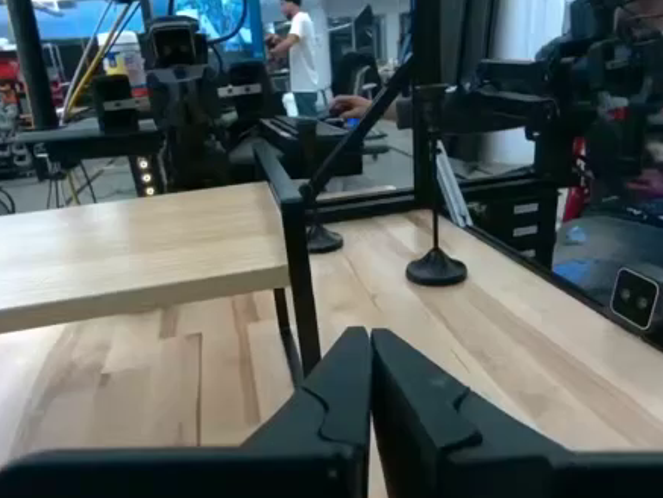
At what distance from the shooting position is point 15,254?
27.4 cm

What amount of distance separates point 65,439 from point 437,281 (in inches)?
13.83

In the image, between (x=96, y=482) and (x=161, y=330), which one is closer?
(x=96, y=482)

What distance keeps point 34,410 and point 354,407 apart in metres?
0.39

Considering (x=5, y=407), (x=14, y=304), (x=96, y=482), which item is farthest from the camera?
(x=5, y=407)

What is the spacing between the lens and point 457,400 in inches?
2.82

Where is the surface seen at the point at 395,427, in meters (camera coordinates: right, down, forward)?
(0.011, 0.030, 0.081)

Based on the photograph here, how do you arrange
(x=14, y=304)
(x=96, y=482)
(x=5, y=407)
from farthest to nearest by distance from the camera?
1. (x=5, y=407)
2. (x=14, y=304)
3. (x=96, y=482)

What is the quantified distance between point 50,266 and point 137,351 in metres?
0.20

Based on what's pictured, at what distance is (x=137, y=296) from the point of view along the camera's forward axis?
21.6cm

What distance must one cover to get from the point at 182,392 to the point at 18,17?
0.92 meters

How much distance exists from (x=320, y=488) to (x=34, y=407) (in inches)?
16.39

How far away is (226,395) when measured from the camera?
368 mm

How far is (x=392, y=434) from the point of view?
0.272 feet

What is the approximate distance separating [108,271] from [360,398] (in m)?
0.20

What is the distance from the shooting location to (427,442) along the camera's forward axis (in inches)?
2.55

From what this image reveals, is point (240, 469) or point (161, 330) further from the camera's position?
point (161, 330)

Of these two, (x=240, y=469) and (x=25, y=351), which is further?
(x=25, y=351)

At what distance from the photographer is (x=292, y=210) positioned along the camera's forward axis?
214 mm

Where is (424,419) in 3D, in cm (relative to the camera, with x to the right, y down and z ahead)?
(1.3, 2.3, 6.7)

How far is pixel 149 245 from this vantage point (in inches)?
10.58

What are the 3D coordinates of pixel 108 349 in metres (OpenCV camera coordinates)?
(-0.200, 0.091, 0.435)

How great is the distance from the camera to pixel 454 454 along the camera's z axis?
0.06m
